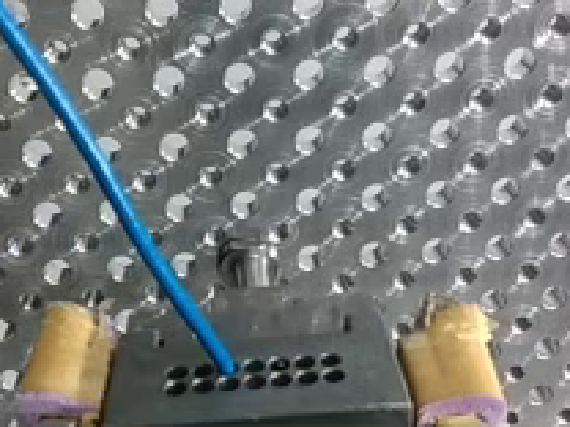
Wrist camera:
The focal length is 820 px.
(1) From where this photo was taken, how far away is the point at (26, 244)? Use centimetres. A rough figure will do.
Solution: 25 centimetres
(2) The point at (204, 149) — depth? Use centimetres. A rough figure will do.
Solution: 24 centimetres
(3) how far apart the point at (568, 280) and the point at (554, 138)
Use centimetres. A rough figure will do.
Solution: 5 centimetres
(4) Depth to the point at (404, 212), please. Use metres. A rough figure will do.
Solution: 0.26 metres
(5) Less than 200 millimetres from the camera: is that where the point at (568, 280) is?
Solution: no
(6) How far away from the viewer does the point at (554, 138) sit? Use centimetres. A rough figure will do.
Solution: 25 centimetres
